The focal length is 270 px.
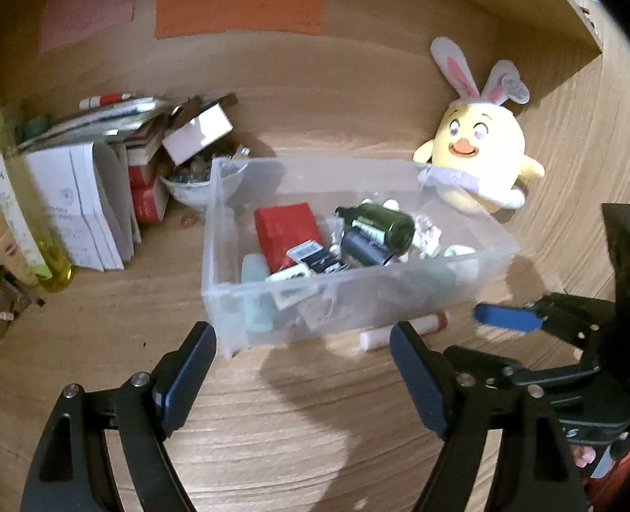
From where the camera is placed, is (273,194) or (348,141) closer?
(273,194)

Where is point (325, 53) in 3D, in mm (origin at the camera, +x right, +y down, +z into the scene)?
(17, -261, 273)

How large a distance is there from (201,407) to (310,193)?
8.96 inches

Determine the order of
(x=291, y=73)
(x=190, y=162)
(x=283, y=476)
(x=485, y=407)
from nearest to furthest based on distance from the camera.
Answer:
(x=485, y=407) → (x=283, y=476) → (x=190, y=162) → (x=291, y=73)

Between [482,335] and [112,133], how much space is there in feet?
1.21

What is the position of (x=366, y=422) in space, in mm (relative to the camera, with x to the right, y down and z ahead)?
(35, 111, 151)

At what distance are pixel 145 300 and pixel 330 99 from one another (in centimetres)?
33.0

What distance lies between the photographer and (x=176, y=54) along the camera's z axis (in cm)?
21.9

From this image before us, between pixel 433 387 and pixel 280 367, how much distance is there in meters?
0.13

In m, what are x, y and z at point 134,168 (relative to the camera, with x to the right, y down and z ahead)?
(-0.175, -0.086, 0.207)

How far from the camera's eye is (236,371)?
0.553 ft

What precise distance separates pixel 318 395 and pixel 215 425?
2.86 inches

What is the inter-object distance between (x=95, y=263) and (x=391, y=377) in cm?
28.9

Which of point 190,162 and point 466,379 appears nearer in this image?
point 466,379

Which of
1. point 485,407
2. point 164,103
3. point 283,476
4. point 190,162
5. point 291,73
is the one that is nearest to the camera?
point 485,407

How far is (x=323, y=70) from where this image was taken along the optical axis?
290mm

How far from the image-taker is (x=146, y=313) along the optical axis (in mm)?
189

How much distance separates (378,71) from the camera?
0.31 meters

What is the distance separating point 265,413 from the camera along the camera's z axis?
149mm

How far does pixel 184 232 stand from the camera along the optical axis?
0.27 m

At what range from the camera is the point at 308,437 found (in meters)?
0.14

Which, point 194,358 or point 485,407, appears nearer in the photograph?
point 485,407

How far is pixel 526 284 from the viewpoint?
0.27 m
